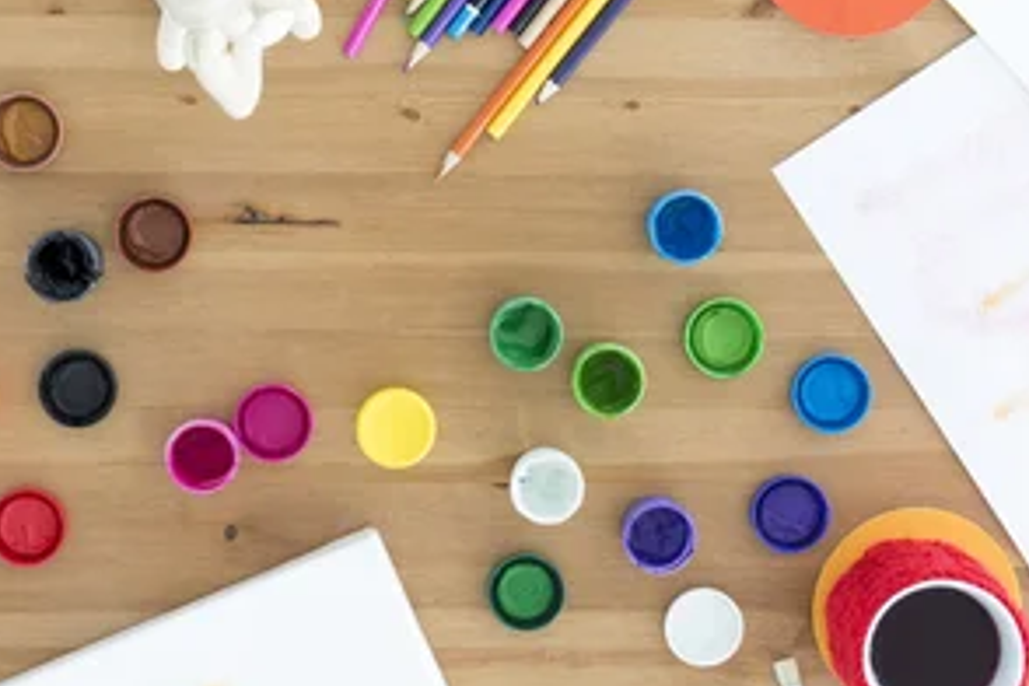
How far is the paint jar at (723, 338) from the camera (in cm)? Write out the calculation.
Opposite edges: (680, 340), (765, 340)
Physical size ≈ 4.9 cm
Size in pixels = 765 - 680 = 85 px
Focal length ≈ 1730 px
Distance = focal length × physical size / size in pixels = 1730 × 4.9 / 85 = 99.7 cm
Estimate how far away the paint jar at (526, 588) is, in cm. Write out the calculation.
Opposite edges: (486, 592), (565, 592)
Physical size ≈ 4.6 cm
Size in pixels = 565 - 486 = 79 px
Distance = focal length × physical size / size in pixels = 1730 × 4.6 / 79 = 100.7 cm
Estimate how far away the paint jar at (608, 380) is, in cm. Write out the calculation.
Opposite edges: (570, 380), (646, 380)
Physical size ≈ 4.4 cm
Size in pixels = 646 - 570 = 76 px
Distance = focal length × physical size / size in pixels = 1730 × 4.4 / 76 = 100.2 cm
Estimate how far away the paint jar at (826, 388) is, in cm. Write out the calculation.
Opposite edges: (788, 393), (873, 393)
Physical size ≈ 4.9 cm
Size in pixels = 873 - 788 = 85 px
Distance = focal length × physical size / size in pixels = 1730 × 4.9 / 85 = 99.7 cm
